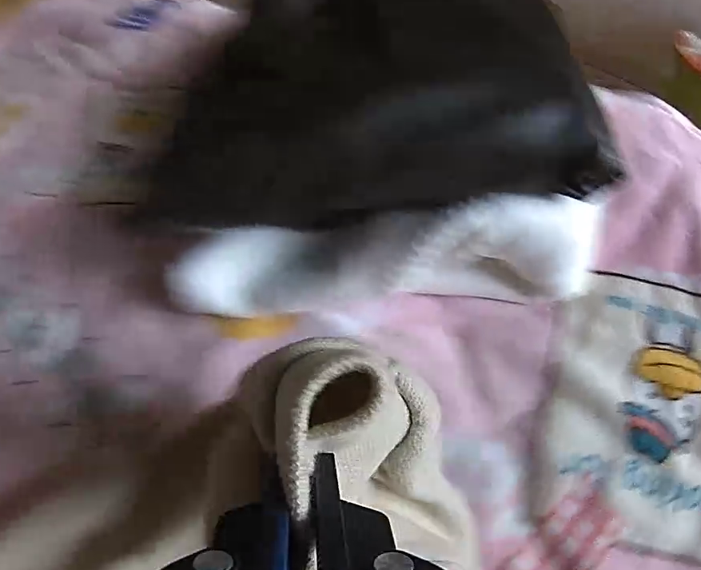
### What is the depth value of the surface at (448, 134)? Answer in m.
Roughly 0.260 metres.

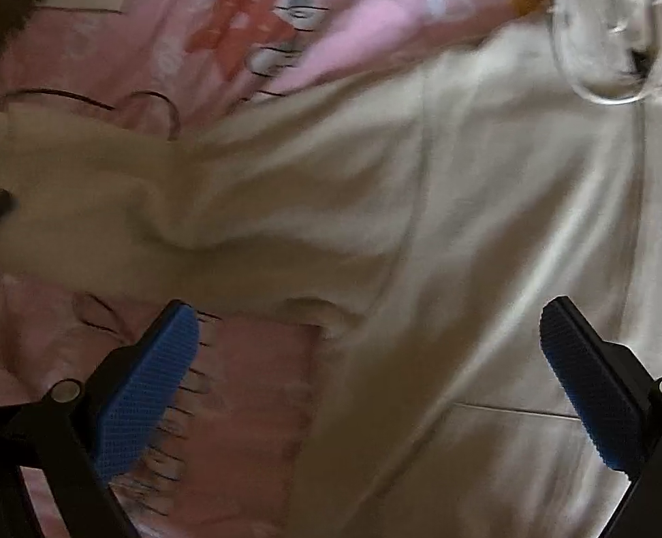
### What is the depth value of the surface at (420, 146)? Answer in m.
Roughly 0.390 metres.

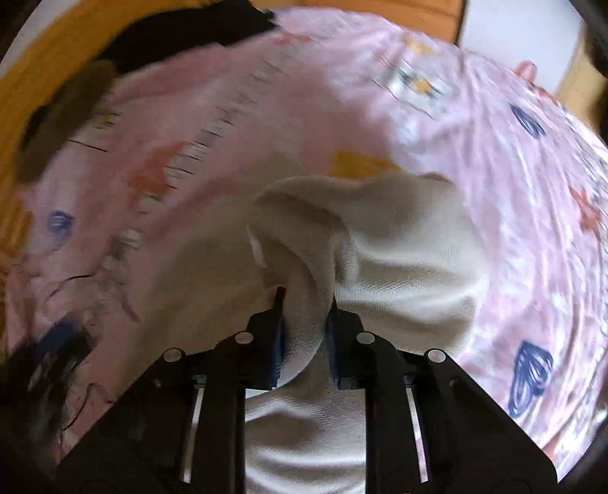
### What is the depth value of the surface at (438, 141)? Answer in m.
Roughly 0.332 metres.

